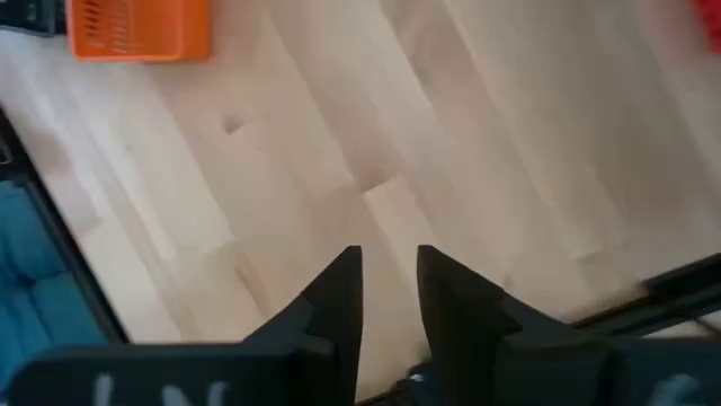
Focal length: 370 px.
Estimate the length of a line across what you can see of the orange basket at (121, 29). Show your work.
Real size ≈ 12.2 cm
Opposite edges: (69, 31), (208, 31)
Size in pixels = 208 - 69 = 139 px
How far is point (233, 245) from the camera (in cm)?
38.4
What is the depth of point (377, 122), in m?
0.338
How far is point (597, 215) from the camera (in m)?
0.310
